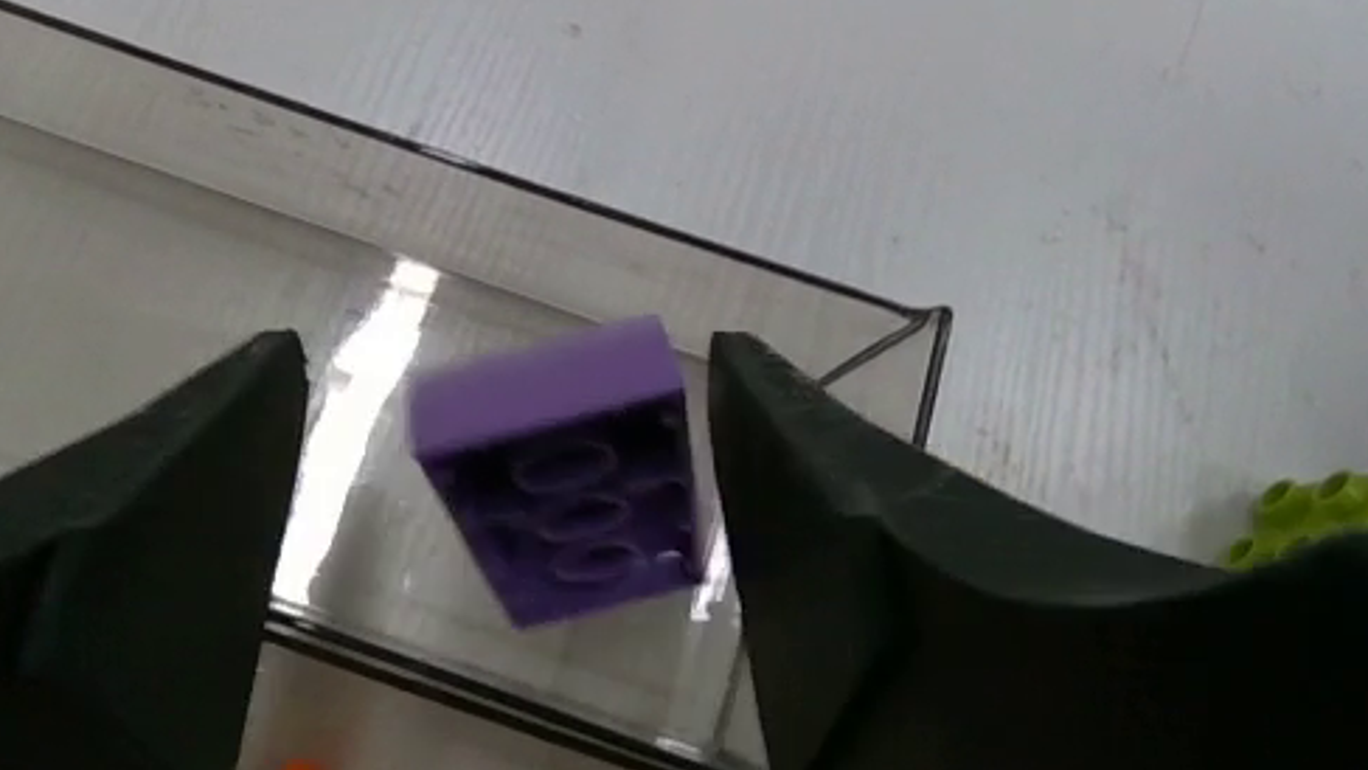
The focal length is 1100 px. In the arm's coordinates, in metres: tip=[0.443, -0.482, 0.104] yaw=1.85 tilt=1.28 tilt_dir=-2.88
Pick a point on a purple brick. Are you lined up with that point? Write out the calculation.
Purple brick: pixel (549, 445)
Going straight down, the gripper lands at: (484, 465)
Gap right in the image ≈ 0.006 m
Gap up in the image ≈ -0.016 m
Image right, in the arm's axes = (cos(yaw), sin(yaw)) = (cos(1.85), sin(1.85)) = (-0.276, 0.961)
Image up, in the arm's axes = (-sin(yaw), cos(yaw)) = (-0.961, -0.276)
Move = gap right * image right + gap up * image up = 0.006 * (-0.276, 0.961) + (-0.016) * (-0.961, -0.276) = (0.014, 0.010) m
Target = tip + move = (0.443, -0.482) + (0.014, 0.010) = (0.457, -0.472) m
Distance to move = sqrt(0.014^2 + 0.010^2) = 0.017 m
Lined up (within 0.02 m)? 0.017 < 0.02, so yes
